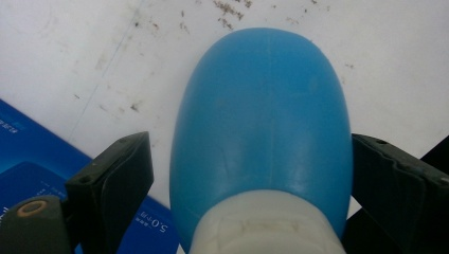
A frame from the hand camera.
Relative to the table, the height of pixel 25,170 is 57 mm.
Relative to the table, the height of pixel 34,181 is 61 mm.
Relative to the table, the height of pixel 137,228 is 45 mm.
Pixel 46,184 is 58 mm above the table.
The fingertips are 110 mm off the table.
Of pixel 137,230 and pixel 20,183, pixel 137,230 is lower.
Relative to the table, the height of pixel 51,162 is 34 mm.
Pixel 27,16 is 0 mm above the table.
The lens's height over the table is 216 mm.
